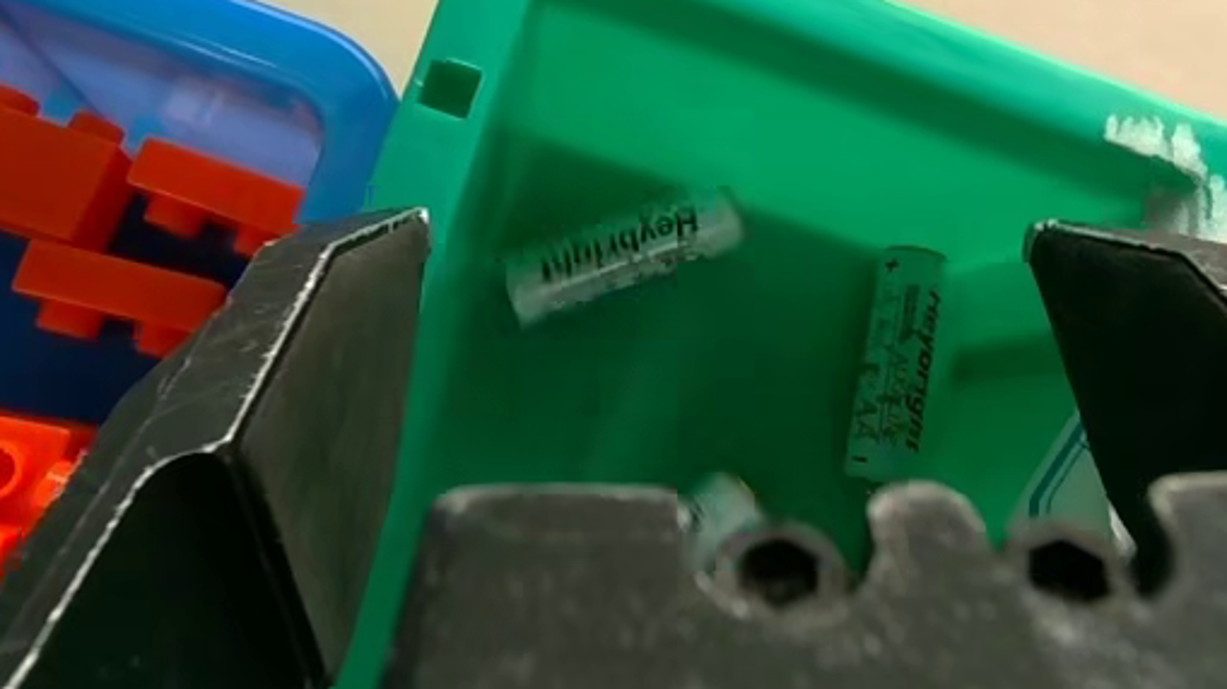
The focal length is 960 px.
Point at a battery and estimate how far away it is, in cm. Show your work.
Pixel: (615, 254)
Endpoints: (509, 296), (736, 209)
Size in the image = sqrt((736 - 509)**2 + (296 - 209)**2) = 243 px
True size ~ 4.9 cm
Distance = focal length * true size / size in the image = 960 * 4.9 / 243 = 19.4 cm
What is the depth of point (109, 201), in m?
0.162
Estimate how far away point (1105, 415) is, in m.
0.088
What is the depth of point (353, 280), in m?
0.077
